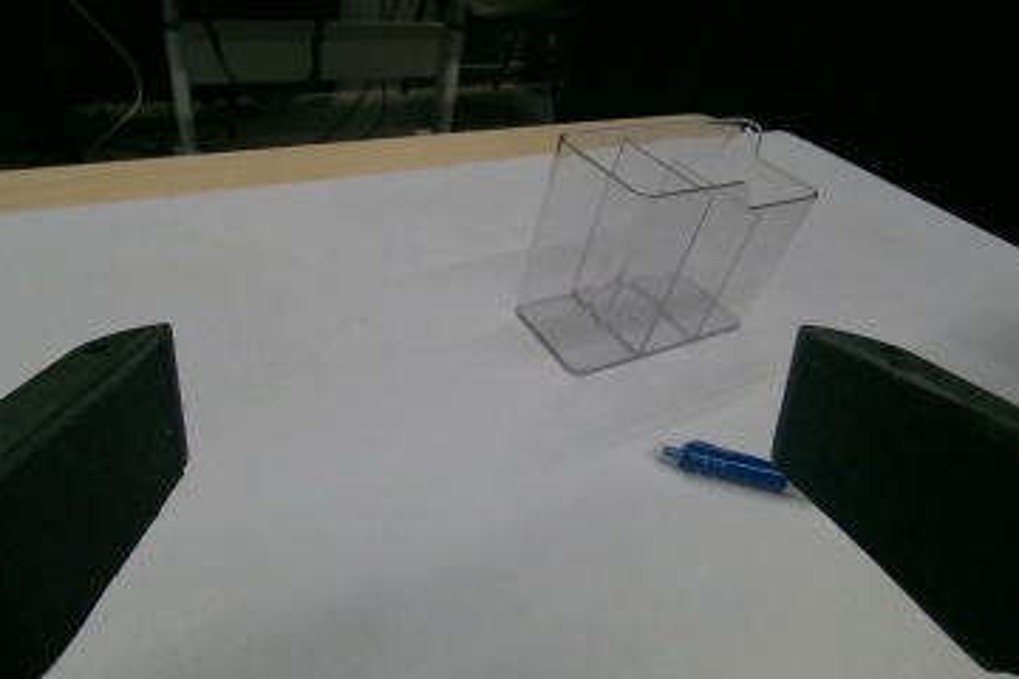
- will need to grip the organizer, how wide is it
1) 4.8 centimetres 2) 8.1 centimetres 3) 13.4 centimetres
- 3) 13.4 centimetres
